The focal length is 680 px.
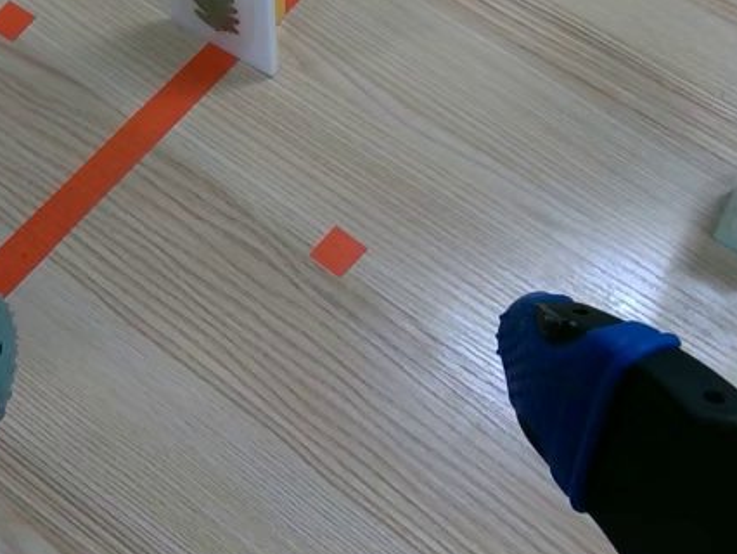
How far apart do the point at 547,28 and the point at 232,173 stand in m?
0.191

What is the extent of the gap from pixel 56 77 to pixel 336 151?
0.151m

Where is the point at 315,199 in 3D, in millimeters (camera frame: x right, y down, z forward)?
(-26, -37, 328)

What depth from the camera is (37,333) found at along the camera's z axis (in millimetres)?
291

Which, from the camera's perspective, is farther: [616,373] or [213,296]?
[213,296]

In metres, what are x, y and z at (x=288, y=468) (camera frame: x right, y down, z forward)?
(-0.034, 0.080, 0.281)

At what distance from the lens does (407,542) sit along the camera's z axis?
27.5 centimetres

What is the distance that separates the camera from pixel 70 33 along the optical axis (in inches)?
13.85

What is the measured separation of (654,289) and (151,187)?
0.802 ft

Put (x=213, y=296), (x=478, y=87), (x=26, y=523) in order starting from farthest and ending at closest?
(x=478, y=87) → (x=213, y=296) → (x=26, y=523)

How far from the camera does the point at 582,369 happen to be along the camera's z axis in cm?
9.9

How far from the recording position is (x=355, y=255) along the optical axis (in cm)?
32.0

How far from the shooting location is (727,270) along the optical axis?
1.098 feet

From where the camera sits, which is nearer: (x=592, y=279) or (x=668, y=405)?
(x=668, y=405)

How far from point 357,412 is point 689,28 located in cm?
28.4

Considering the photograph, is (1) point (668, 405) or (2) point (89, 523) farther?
(2) point (89, 523)

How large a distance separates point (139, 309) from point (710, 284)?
0.878 feet

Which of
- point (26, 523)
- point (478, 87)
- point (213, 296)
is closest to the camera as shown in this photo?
point (26, 523)

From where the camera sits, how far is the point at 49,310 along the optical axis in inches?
11.64

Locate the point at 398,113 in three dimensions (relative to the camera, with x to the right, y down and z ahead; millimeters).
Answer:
(15, -83, 351)

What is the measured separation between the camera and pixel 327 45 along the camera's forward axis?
0.363 m

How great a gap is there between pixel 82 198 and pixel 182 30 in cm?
10.9

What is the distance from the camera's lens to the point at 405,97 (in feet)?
1.164
